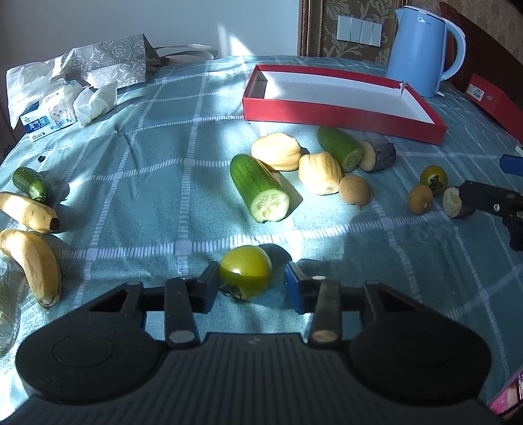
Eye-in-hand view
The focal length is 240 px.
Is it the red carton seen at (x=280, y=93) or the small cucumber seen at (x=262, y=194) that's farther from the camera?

red carton

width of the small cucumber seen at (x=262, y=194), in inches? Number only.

1.2

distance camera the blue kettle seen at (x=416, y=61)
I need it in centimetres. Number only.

41.5

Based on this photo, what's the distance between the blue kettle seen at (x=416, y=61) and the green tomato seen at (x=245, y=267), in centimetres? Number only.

62.7

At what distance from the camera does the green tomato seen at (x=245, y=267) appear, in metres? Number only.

0.143

